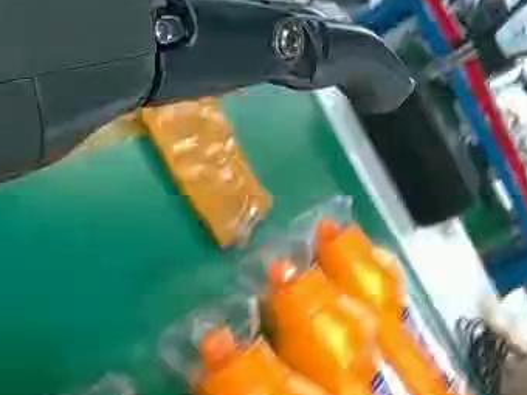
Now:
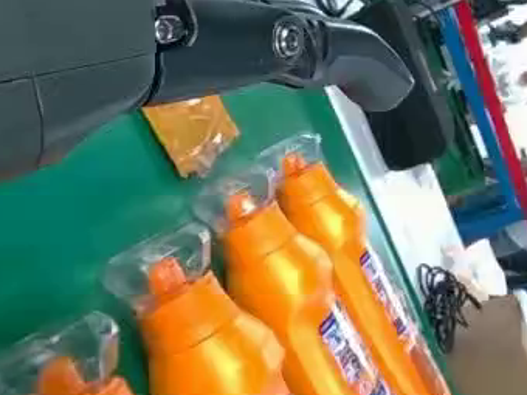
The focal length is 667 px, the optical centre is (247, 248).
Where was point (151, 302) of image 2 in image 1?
[204, 371]
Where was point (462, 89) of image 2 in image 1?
[480, 142]
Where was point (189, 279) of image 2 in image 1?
[240, 346]
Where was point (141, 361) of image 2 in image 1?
out of view
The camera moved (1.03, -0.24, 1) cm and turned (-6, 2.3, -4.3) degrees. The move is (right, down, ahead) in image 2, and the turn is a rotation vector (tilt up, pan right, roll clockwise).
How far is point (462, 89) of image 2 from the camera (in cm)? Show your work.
In image 1: (480, 142)
Lens distortion: small
With the camera's turn undone = (480, 142) rotated by (6, -2.3, 4.3) degrees = (465, 88)
Shift in x = 465 − 462 = 3 px, too small to triangulate
Depth by eye ≈ 253.7 cm
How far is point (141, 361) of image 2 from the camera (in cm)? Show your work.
In image 1: out of view, so can't triangulate
Depth by eye ≈ 38.1 cm
